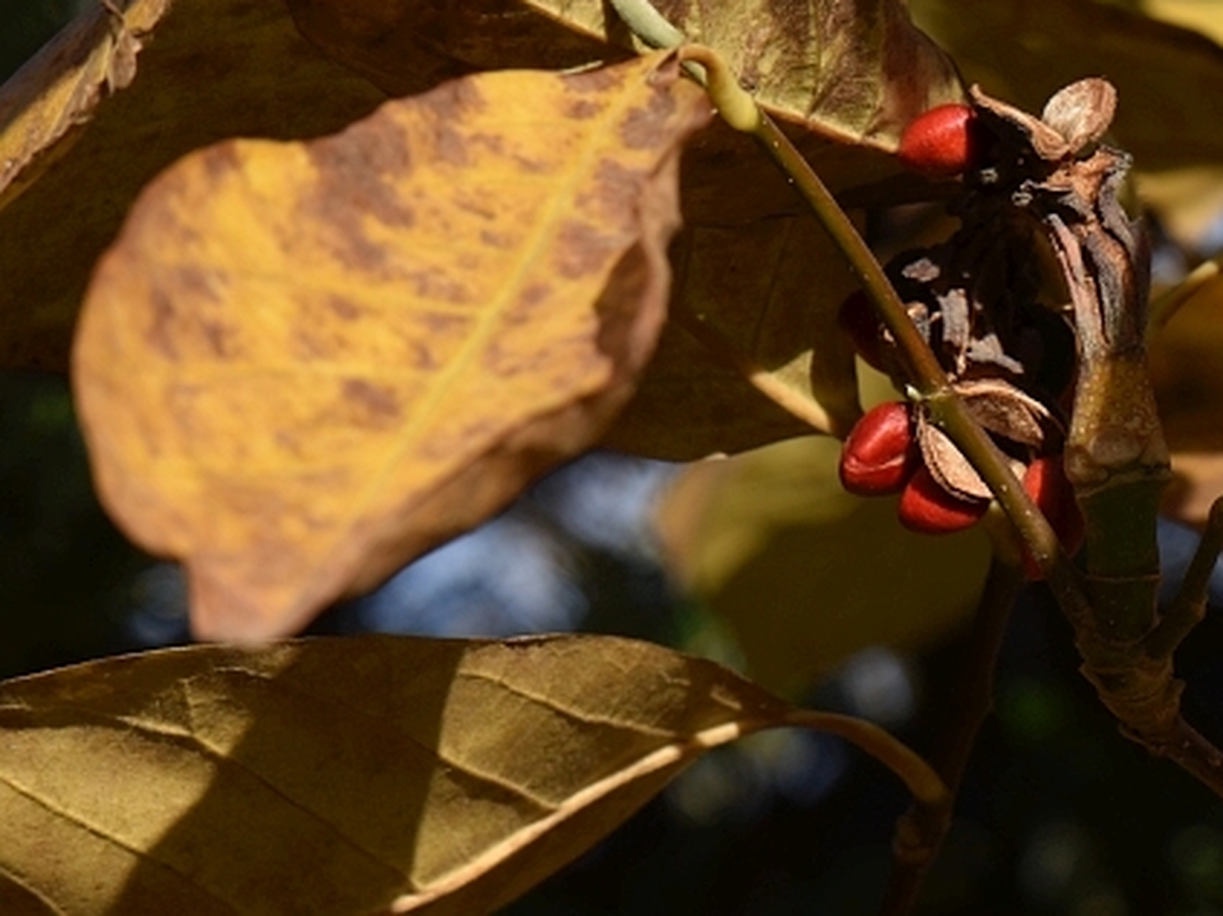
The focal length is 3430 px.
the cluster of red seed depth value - 0.36 metres
